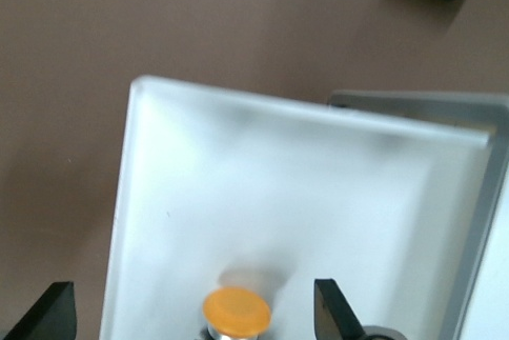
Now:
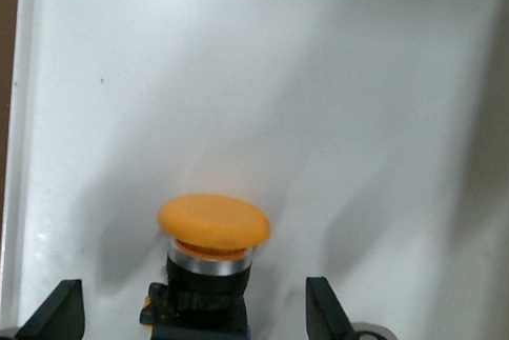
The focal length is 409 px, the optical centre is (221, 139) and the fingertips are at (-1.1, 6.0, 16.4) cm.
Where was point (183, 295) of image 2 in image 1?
out of view
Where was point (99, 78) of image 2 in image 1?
[166, 212]
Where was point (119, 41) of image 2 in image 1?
[180, 191]
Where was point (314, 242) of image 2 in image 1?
[300, 320]
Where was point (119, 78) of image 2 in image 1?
[179, 213]
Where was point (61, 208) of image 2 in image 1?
[138, 291]
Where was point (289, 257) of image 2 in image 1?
[282, 328]
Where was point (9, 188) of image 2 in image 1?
[109, 281]
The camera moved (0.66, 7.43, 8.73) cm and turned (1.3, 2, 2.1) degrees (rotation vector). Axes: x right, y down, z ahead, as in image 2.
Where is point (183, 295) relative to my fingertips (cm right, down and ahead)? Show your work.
Same point in image 1: out of view, so can't triangulate
Depth by eye: about 13.7 cm
Right of the camera = (x - centre x) * depth / focal length = (183 - 221) * 13.7 / 409 = -1.3 cm
Down from the camera = (y - centre y) * depth / focal length = (295 - 139) * 13.7 / 409 = 5.2 cm
Offset = (right, down, depth) - fingertips = (-1.3, 5.2, 13.7) - (-1.1, 6.0, 16.4) = (-0.2, -0.8, -2.7) cm
Between the fingers? maybe
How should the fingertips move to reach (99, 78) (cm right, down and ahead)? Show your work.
Same point in image 1: (166, 212)
Lens distortion: small
Without the rotation = (166, 212) rotated by (-1.3, -2, -2.1) degrees = (154, 224)
Shift in y = 224 - 78 = 146 px
Pixels from centre = 224 - 139 = 85 px
Depth = (focal length * move down - pixels from centre * move ahead) / shift = (409 * 7.43 - 85 * 8.73) / 146 = (3038.87 - 742.05) / 146 = 2296.82 / 146 = 15.7 cm
Right of the camera = (x - centre x) * depth / focal length = (99 - 221) * 15.7 / 409 = -4.7 cm
Down from the camera = (y - centre y) * depth / focal length = (78 - 139) * 15.7 / 409 = -2.3 cm
Offset = (right, down, depth) - fingertips = (-4.7, -2.3, 15.7) - (-1.1, 6.0, 16.4) = (-3.6, -8.3, -0.7) cm
Between the fingers? no
